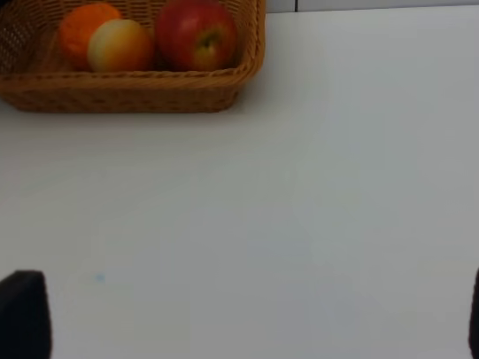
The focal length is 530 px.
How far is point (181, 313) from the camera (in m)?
0.407
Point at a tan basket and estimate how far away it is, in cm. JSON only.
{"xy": [13, 78], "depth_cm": 50.0}
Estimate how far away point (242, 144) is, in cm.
52.8
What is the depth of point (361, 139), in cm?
52.8
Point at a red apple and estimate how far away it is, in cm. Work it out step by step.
Pixel: (197, 29)
Opposite edges: (156, 33), (237, 33)
Span in the image = 237 − 156 = 81 px
Physical span ≈ 8.3 cm
Distance = focal length × physical span ÷ span in the image = 530 × 8.3 ÷ 81 = 54.3 cm
